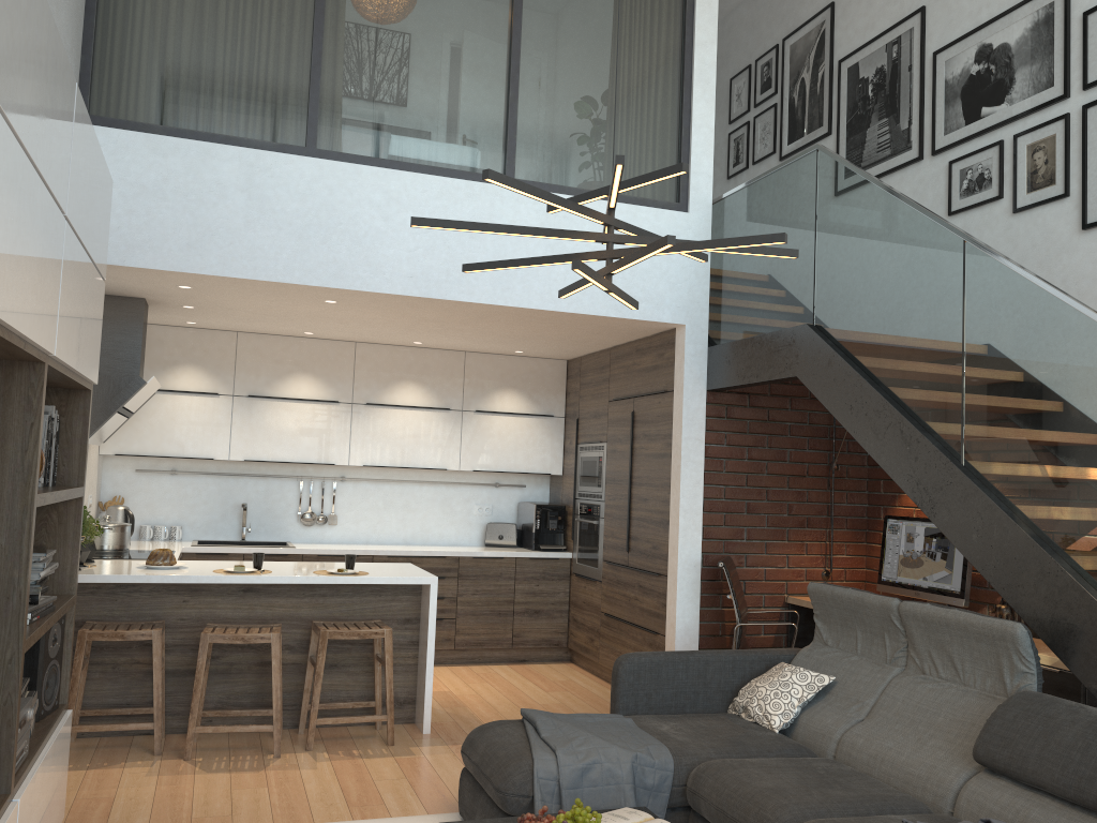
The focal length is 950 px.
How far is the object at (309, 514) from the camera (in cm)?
736.4
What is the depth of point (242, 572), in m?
5.110
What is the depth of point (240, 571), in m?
5.066
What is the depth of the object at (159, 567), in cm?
514.4
